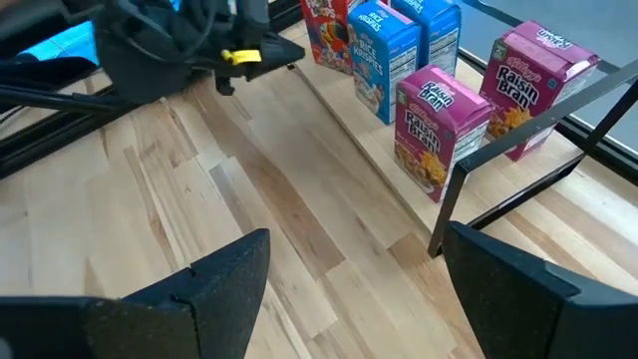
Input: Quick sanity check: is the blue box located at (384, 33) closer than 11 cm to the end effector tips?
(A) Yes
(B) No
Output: B
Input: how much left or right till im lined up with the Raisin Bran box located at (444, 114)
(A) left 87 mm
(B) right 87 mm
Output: B
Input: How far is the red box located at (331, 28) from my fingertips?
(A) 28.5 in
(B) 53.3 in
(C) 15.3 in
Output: C
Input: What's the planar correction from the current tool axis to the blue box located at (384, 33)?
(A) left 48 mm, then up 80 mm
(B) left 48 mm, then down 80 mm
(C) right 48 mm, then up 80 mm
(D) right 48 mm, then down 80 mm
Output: C
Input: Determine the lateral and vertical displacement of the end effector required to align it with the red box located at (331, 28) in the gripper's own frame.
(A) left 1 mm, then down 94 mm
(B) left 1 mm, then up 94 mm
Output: B
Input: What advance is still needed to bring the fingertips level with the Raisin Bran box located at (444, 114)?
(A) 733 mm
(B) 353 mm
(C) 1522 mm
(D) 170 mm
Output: D
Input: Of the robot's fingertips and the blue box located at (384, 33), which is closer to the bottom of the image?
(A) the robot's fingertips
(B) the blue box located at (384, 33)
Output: A
